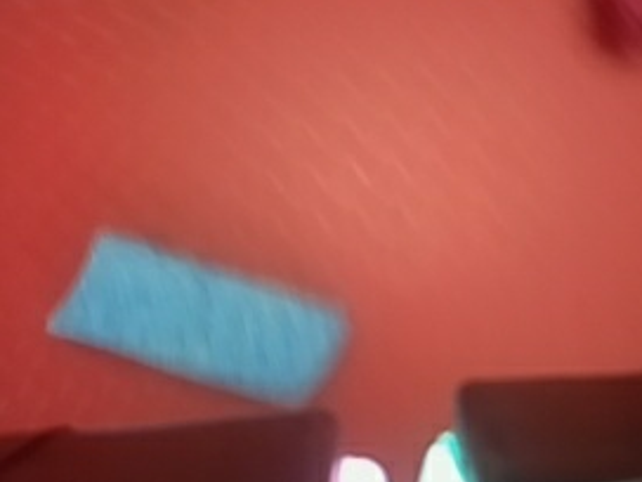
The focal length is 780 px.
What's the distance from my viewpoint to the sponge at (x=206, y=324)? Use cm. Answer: 19.0 cm
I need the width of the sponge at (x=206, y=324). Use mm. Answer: 28 mm
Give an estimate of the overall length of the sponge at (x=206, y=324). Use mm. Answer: 66 mm
